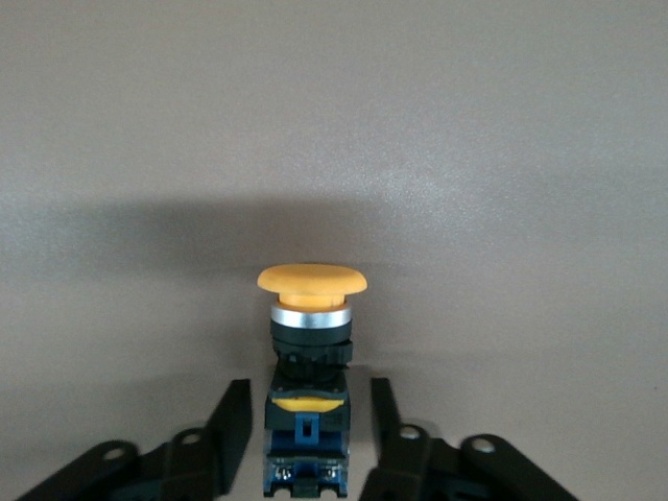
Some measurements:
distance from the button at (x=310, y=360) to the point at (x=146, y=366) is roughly 2.9 inches
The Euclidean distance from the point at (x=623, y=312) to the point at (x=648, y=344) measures 0.7 inches.
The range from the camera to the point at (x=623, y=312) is 6.8 inches.
